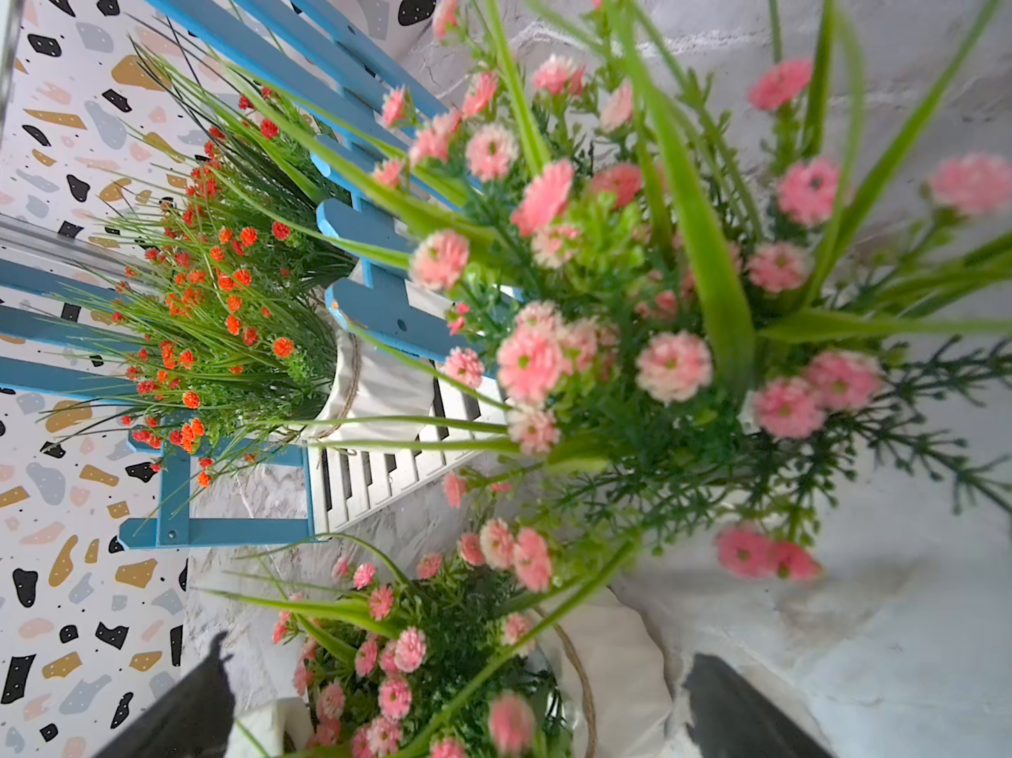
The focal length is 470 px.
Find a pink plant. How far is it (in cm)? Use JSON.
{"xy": [674, 361], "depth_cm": 7.8}
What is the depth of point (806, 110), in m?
0.107
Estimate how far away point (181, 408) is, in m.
0.312
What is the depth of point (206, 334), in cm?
28.8
